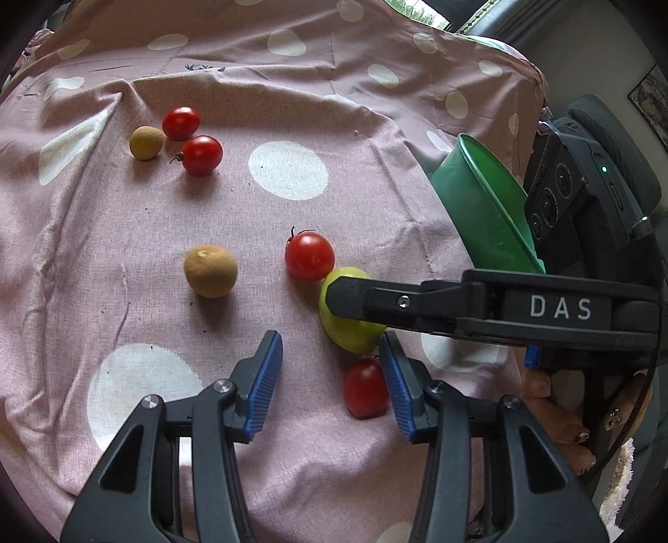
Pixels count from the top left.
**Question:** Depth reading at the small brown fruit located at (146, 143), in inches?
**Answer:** approximately 4.8 in

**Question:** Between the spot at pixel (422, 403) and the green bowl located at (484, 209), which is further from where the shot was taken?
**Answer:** the green bowl located at (484, 209)

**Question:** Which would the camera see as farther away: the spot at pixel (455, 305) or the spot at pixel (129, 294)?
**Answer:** the spot at pixel (129, 294)

